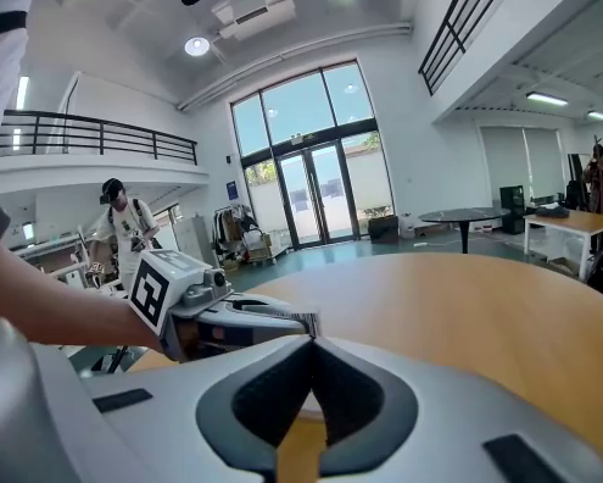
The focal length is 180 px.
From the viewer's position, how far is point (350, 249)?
3631mm

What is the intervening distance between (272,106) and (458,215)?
4683 mm

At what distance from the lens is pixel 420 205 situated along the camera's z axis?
3.423m

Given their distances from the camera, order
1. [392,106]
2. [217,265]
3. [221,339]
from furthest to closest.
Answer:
[217,265] → [392,106] → [221,339]

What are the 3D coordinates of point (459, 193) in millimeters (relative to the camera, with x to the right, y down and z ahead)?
(3364, -1070, 3103)

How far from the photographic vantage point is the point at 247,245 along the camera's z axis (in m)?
3.876

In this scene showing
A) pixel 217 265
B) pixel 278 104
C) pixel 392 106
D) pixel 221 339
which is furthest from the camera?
pixel 217 265

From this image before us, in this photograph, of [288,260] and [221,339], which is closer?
[221,339]

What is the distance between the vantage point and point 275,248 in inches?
157.54

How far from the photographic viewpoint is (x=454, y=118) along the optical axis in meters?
2.768

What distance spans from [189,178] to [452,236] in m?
5.876

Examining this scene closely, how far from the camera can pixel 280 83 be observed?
3.808m

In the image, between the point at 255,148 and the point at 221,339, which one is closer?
the point at 221,339

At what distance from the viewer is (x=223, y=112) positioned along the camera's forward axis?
162.75 inches

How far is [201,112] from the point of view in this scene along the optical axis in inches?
167.71

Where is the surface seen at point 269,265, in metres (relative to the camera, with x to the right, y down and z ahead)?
(-0.679, 0.504, 3.877)

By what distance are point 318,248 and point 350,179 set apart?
1.737m

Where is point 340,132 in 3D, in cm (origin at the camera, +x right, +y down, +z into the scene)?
(84.8, -246.6, 375.8)

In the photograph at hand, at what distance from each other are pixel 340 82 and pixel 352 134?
1369 mm

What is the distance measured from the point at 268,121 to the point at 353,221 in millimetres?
3238

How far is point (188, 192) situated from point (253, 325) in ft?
19.486

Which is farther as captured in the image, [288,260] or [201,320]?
[288,260]

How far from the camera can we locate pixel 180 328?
0.154m
